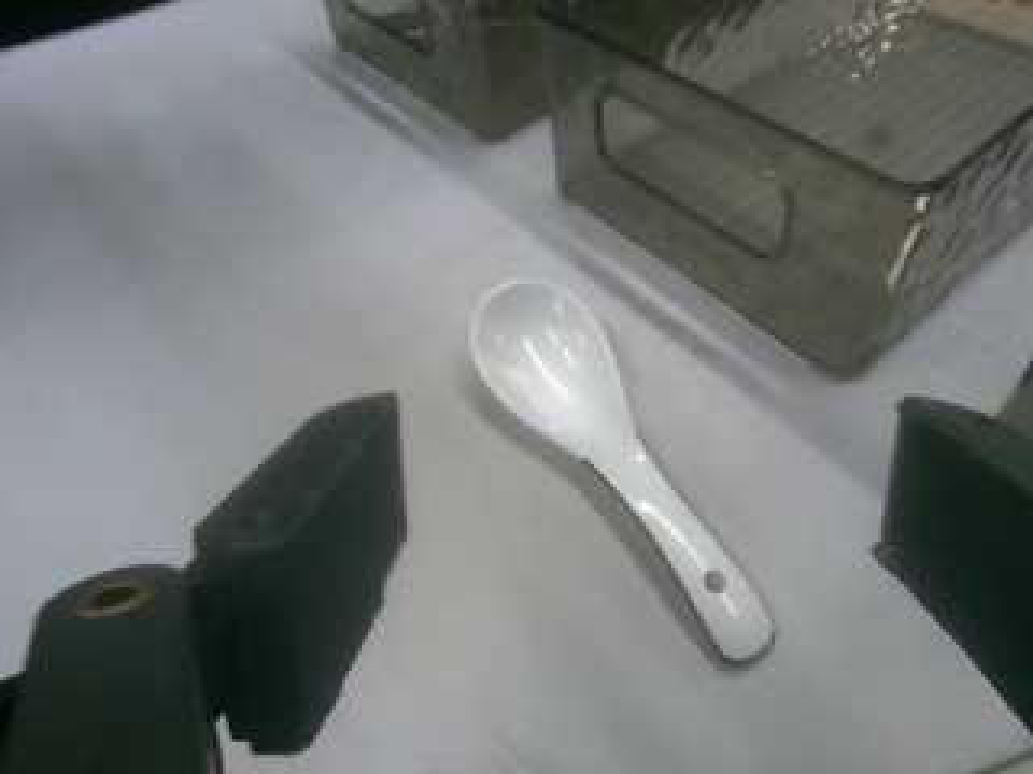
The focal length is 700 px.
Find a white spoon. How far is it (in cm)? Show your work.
Position in the image: (540, 346)
Edges: (490, 293), (764, 606)
Size in pixels = √((764 − 490)² + (606 − 293)²) = 416 px
Physical size ≈ 12.6 cm
Distance from the camera = focal length × physical size ÷ size in pixels = 700 × 12.6 ÷ 416 = 21.2 cm
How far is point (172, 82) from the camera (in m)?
0.377
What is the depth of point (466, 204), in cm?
29.9
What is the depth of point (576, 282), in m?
0.266
